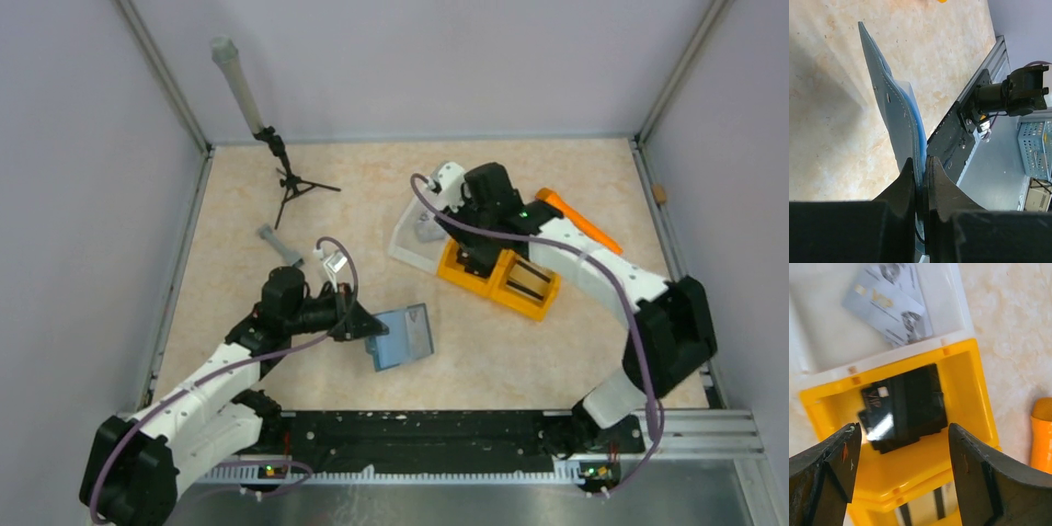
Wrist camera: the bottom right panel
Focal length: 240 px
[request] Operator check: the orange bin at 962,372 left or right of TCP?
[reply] right
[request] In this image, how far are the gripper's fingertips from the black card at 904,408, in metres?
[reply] 0.143m
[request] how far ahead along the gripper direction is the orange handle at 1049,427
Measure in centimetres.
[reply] 9.7cm
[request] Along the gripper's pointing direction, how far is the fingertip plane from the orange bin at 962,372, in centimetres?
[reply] 10.8cm
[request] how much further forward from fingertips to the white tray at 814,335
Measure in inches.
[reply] 5.4in
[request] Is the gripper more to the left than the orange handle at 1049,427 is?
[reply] yes
